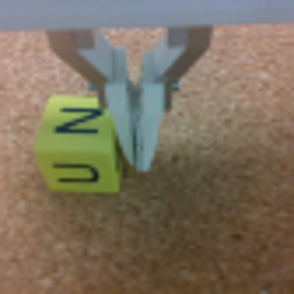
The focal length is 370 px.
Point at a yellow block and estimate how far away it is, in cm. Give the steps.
Pixel: (75, 148)
Edges: (78, 99), (78, 190)
Size in pixels = 190 - 99 = 91 px
True size ~ 4.4 cm
Distance = focal length * true size / size in pixels = 370 * 4.4 / 91 = 17.9 cm
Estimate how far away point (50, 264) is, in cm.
16.2
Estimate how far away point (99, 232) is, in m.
0.172
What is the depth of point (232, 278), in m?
0.159
